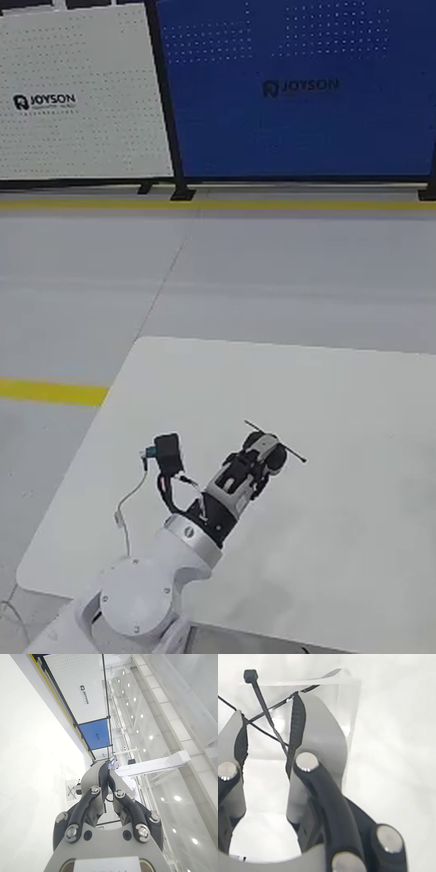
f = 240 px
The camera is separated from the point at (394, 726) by 6.0 in.
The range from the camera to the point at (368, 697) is 5.4 in.
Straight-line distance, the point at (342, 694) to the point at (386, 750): 2.1 in.
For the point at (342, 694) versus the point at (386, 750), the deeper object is the point at (386, 750).
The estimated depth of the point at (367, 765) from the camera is 7.0 in.
